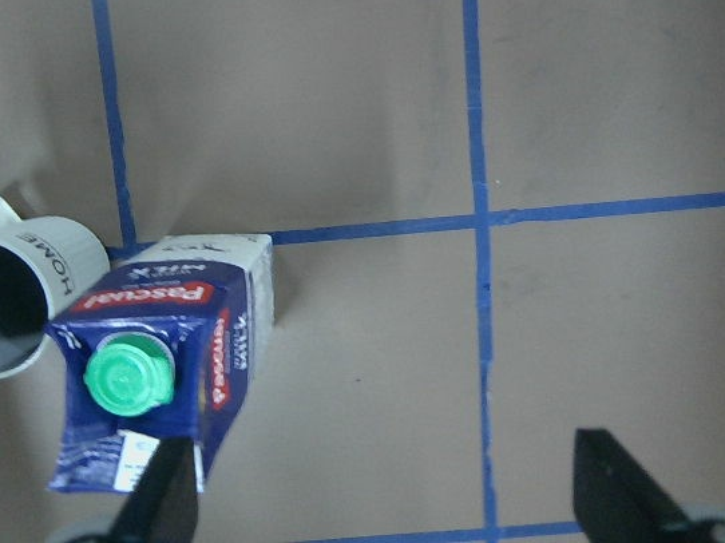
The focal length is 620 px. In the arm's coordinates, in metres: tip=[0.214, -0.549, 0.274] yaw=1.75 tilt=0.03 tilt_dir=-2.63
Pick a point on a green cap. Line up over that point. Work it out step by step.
Green cap: pixel (131, 369)
Going straight down, the gripper lands at: (356, 269)
Error right in the picture: about -0.091 m
Error up in the picture: about -0.004 m
Picture right, in the arm's axes = (cos(yaw), sin(yaw)) = (cos(1.75), sin(1.75)) = (-0.178, 0.984)
Picture up, in the arm's axes = (-sin(yaw), cos(yaw)) = (-0.984, -0.178)
Move = error right * picture right + error up * picture up = -0.091 * (-0.178, 0.984) + (-0.004) * (-0.984, -0.178) = (0.020, -0.089) m
Goal = tip + move = (0.214, -0.549) + (0.020, -0.089) = (0.234, -0.638) m
Length of the move = sqrt(0.020^2 + (-0.089)^2) = 0.091 m
Lined up to begin with (within 0.02 m)? 0.091 >= 0.02, so no
